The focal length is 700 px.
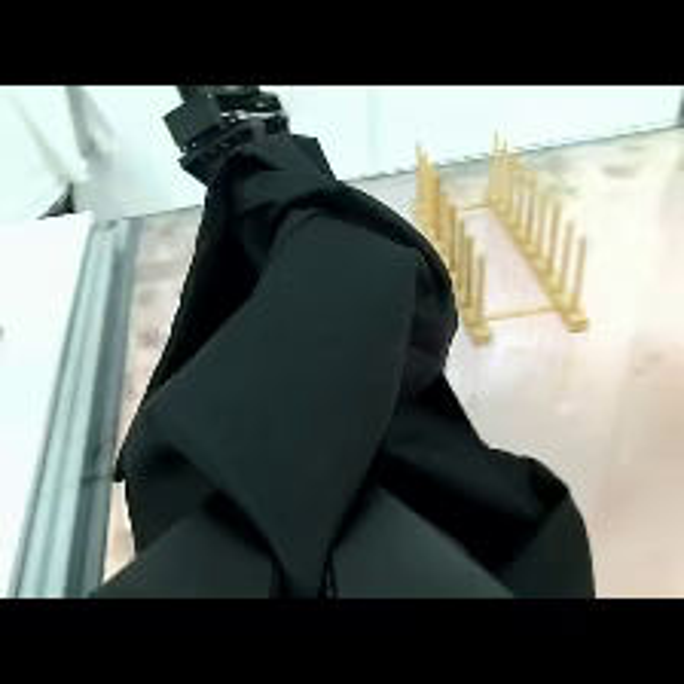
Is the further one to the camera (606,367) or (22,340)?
(22,340)

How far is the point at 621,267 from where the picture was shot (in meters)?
0.733

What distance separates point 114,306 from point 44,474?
25.3cm

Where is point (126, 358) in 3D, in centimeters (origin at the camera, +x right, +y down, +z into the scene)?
(-18.0, -2.2, 74.3)

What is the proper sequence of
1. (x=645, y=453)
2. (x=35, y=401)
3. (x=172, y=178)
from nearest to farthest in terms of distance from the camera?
(x=645, y=453) → (x=35, y=401) → (x=172, y=178)

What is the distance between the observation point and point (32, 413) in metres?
0.726

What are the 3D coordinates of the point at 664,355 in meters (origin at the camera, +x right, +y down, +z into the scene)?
(0.319, -0.021, 0.609)

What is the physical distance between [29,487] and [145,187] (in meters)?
0.611

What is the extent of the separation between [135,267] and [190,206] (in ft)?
0.737

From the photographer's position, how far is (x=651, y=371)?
596 millimetres

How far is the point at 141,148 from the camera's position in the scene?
42.29 inches

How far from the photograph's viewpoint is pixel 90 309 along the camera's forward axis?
0.848 metres

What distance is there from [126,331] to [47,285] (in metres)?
0.210

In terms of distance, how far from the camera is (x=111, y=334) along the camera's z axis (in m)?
0.796

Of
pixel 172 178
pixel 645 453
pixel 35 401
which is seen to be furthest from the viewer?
pixel 172 178

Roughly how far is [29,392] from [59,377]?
0.036 metres

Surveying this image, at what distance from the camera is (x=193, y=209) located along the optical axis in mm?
1076

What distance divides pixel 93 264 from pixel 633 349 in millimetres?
676

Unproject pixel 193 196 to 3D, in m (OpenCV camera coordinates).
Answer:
(-0.163, -0.291, 1.113)

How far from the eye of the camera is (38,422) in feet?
2.344

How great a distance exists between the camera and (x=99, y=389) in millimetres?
706

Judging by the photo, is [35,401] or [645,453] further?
[35,401]
